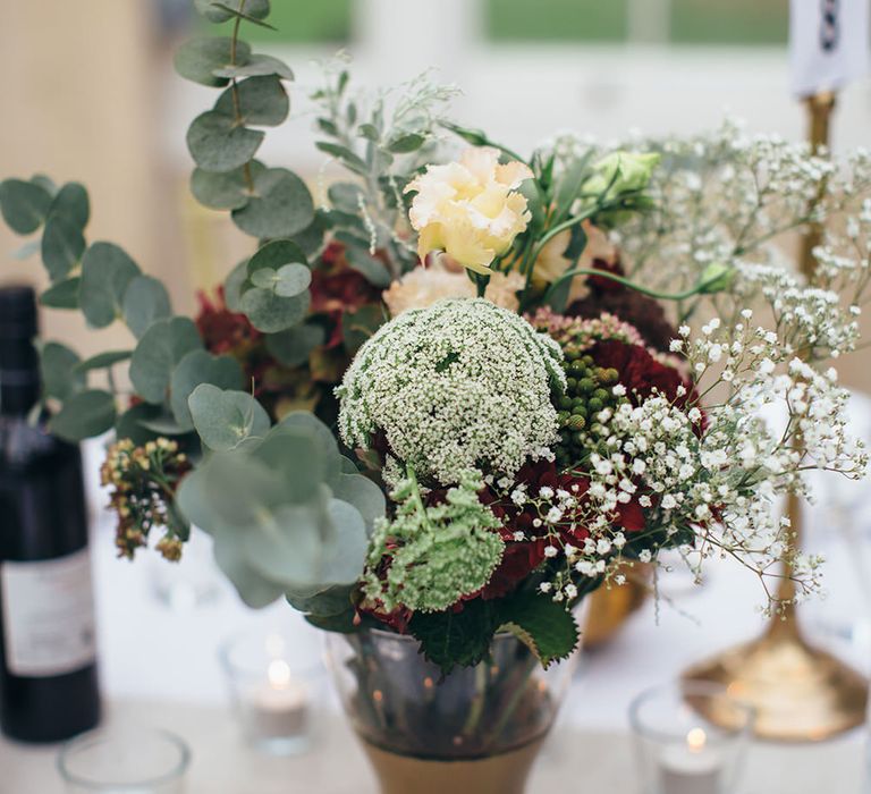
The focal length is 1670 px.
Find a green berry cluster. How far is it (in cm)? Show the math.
Location: (583, 407)
Edge pixels: (576, 464), (589, 356)
Size in the image = sqrt((589 - 576)^2 + (464 - 356)^2) = 109 px
Actual size: about 4.5 cm
Distance = focal length * actual size / size in the image = 1670 * 4.5 / 109 = 68.9 cm
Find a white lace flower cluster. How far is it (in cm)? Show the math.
Location: (455, 389)
Edge pixels: (337, 391), (564, 385)
Size in the image = sqrt((564 - 337)^2 + (391 - 385)^2) = 227 px
Actual size: about 9.0 cm
Distance = focal length * actual size / size in the image = 1670 * 9.0 / 227 = 66.2 cm
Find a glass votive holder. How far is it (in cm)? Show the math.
Location: (125, 762)
Edge pixels: (58, 763), (189, 760)
Size in the image = sqrt((189 - 58)^2 + (763 - 760)^2) = 131 px
Actual size: about 6.7 cm
Distance = focal length * actual size / size in the image = 1670 * 6.7 / 131 = 85.4 cm
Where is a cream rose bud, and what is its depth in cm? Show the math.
Location: (470, 208)
Edge pixels: (417, 246), (526, 166)
Size in the image = sqrt((526 - 417)^2 + (246 - 166)^2) = 135 px
Actual size: about 5.5 cm
Distance = focal length * actual size / size in the image = 1670 * 5.5 / 135 = 68.0 cm
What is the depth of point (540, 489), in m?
0.675
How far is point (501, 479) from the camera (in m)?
0.673
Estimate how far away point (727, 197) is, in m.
0.872
